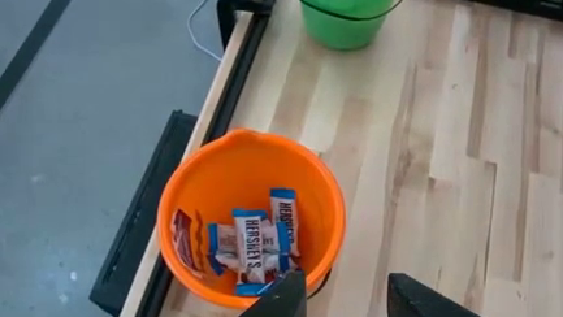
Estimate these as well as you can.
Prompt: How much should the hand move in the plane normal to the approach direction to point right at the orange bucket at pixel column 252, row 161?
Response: Left 7.1 centimeters, down 4.0 centimeters

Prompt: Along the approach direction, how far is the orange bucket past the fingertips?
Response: 33.6 centimeters

